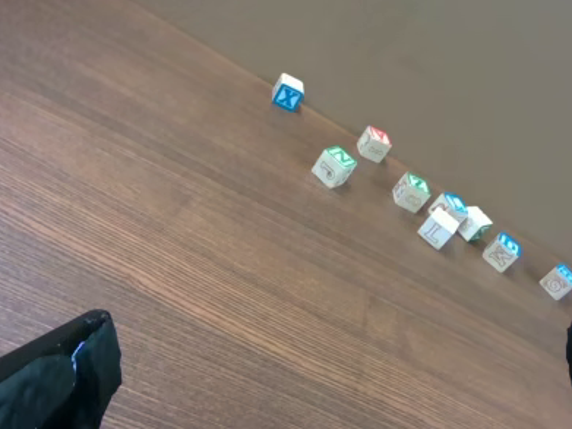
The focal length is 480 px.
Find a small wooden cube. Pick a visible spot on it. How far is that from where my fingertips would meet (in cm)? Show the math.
Where the fingertips would meet: pixel (349, 335), depth ~ 9.5 cm
Small wooden cube: pixel (332, 167), depth ~ 48.6 cm
Forward = object depth - fingertip depth = 48.6 - 9.5 = 39.1 cm
Right of the fingertips ~ -2.1 cm
Down from the fingertips ~ -3.3 cm
Distance = sqrt(forward**2 + right**2 + down**2) = sqrt(39.1**2 + (-2.1)**2 + (-3.3)**2) = 39.3 cm
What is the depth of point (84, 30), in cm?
46.3
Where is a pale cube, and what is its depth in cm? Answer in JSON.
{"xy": [561, 280], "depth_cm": 57.5}
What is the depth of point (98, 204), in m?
0.307
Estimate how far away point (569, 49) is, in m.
0.559
